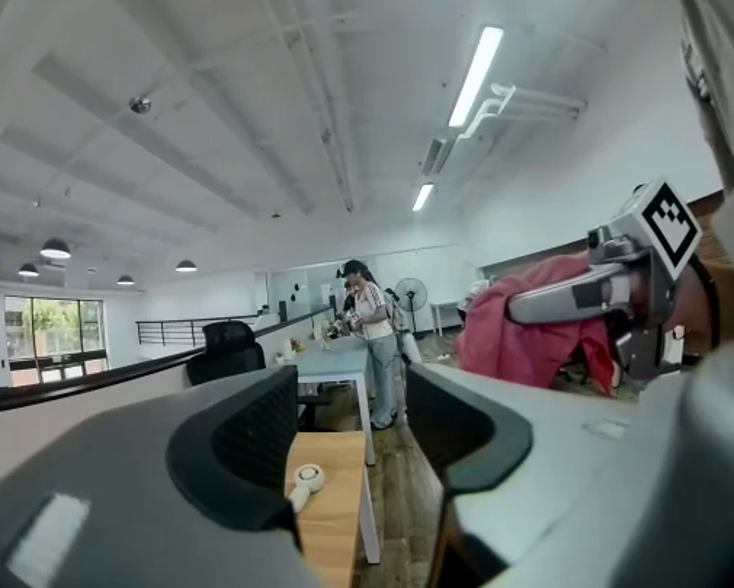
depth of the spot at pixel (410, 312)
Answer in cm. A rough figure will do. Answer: Approx. 528 cm
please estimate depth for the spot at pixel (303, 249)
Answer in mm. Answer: Approx. 5194 mm
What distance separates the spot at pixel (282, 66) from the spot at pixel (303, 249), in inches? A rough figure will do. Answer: Approx. 158 in
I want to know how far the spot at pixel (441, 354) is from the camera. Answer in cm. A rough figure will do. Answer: Approx. 389 cm
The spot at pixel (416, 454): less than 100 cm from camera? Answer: Nope
